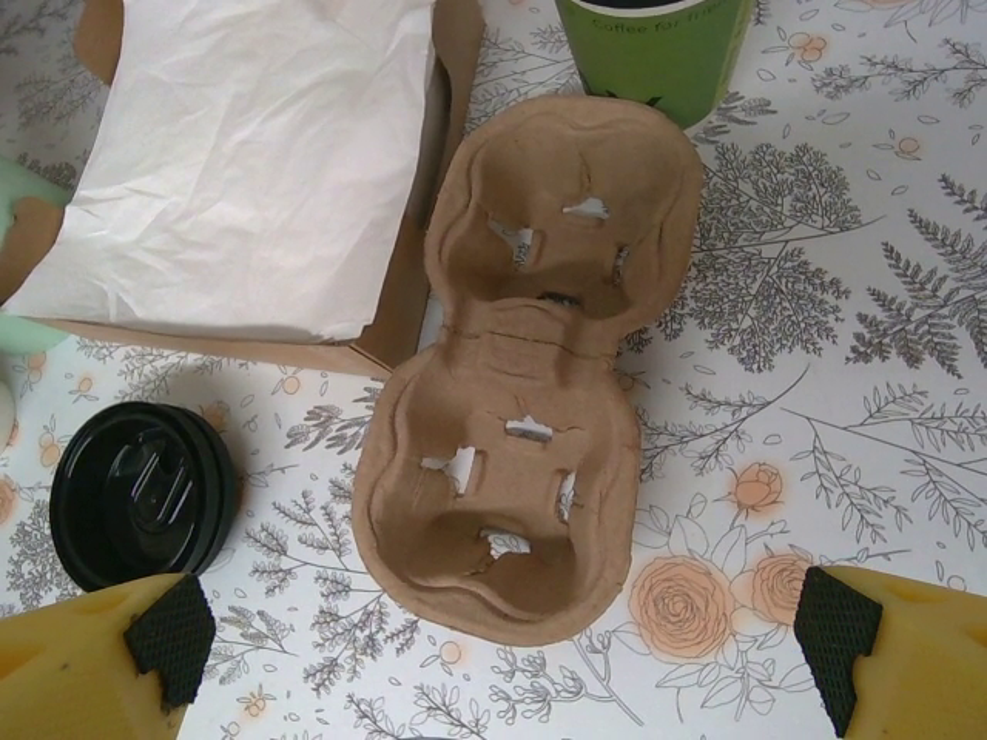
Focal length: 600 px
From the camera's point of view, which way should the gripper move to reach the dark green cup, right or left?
right
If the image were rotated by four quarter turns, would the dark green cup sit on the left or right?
right
